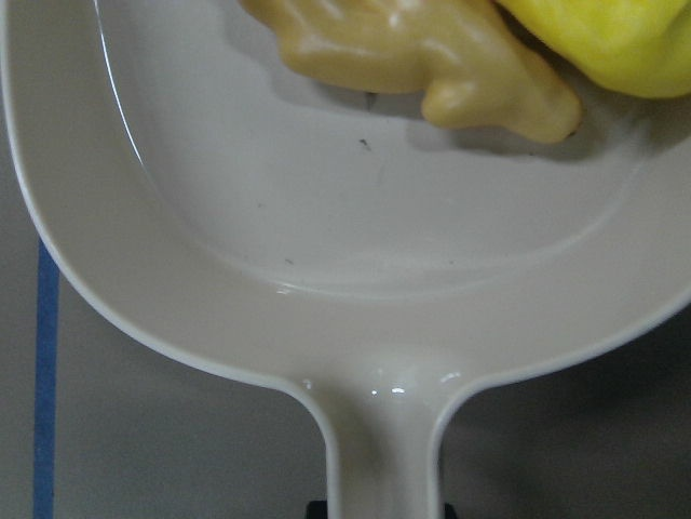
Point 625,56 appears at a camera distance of 12.2 cm.
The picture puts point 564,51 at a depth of 13.1 cm.
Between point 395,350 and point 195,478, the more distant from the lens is point 195,478.
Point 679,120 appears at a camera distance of 14.8 cm.
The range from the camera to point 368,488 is 13.8 cm.
